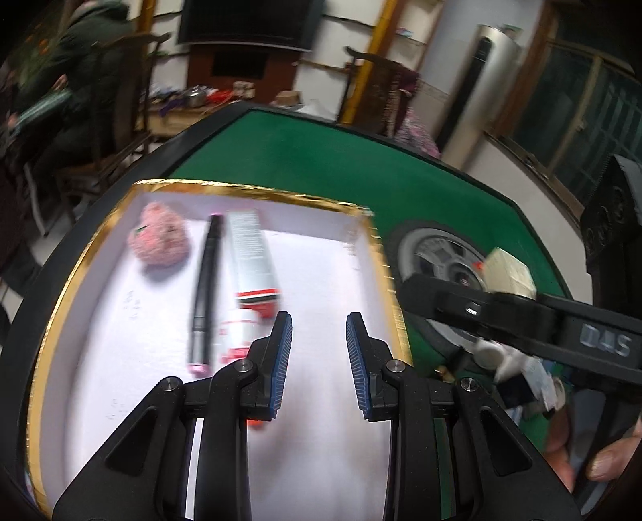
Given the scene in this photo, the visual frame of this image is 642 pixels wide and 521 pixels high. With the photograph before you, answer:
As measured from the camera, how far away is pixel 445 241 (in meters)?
0.306

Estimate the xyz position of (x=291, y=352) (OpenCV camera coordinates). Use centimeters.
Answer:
(-1.7, 6.1, 16.0)

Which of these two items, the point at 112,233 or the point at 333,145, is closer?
the point at 112,233

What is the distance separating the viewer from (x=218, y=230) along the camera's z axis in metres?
0.197

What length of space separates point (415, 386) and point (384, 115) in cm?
129.3

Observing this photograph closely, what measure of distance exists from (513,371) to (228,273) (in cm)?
26.4

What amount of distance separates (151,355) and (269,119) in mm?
490

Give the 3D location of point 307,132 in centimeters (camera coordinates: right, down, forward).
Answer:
(-2.1, -25.8, 44.3)

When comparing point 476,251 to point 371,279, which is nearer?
point 371,279

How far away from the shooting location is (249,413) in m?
0.064

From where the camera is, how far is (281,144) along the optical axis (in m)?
0.375

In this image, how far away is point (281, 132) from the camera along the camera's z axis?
1.359 ft

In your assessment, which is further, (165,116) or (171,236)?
(165,116)

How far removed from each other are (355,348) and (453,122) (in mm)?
1946

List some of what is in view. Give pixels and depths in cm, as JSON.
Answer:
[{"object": "pink plush", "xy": [159, 239], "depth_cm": 16.0}, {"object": "table", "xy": [305, 160], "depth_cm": 35.2}, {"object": "gold-rimmed white box", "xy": [329, 401], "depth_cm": 14.2}, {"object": "long carton", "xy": [253, 257], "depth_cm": 17.4}, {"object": "dark pen", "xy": [206, 293], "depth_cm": 15.8}]

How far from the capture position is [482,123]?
134.8cm

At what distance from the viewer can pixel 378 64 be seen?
84.6 centimetres

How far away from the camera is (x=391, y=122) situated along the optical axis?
109.0cm
